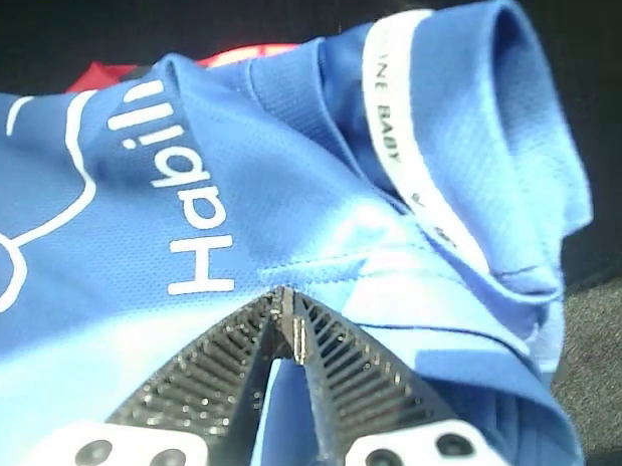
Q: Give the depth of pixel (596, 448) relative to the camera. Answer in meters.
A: Depth: 0.244 m.
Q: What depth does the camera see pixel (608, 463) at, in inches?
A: Close to 9.6 in.
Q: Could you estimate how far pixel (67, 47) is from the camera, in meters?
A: 0.217 m, roughly.
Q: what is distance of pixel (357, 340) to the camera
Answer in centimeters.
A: It's roughly 10.6 cm from the lens.
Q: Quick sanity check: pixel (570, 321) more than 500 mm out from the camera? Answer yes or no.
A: no
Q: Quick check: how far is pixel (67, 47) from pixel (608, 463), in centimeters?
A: I get 34.8 cm.
